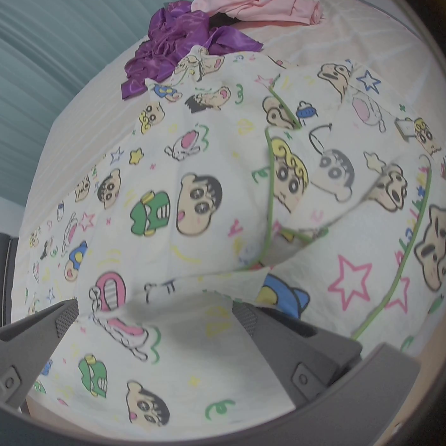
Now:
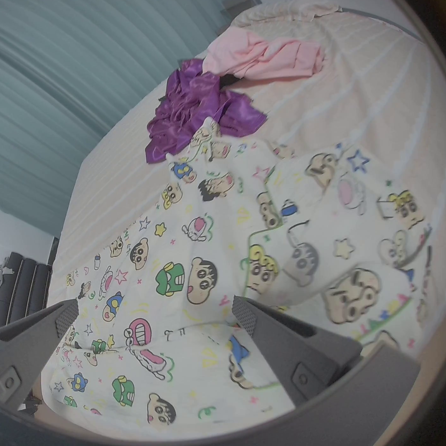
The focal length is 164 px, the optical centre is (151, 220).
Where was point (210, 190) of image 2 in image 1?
[200, 102]
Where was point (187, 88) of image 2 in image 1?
[173, 24]
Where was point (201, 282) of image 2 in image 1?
[197, 205]
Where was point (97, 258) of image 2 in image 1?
[60, 206]
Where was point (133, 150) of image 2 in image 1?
[108, 94]
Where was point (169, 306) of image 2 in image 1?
[150, 249]
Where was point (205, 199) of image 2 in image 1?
[194, 110]
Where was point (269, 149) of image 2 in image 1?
[271, 61]
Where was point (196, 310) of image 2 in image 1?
[192, 246]
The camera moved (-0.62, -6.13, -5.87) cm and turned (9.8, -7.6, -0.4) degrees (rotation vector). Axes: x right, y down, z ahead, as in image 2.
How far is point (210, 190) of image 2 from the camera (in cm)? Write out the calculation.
Match in image 1: (200, 102)
Lens distortion: too large to triangulate
Estimated depth ≈ 22.9 cm
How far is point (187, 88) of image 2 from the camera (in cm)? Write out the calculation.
Match in image 1: (173, 24)
Lens distortion: too large to triangulate
Estimated depth ≈ 34.3 cm
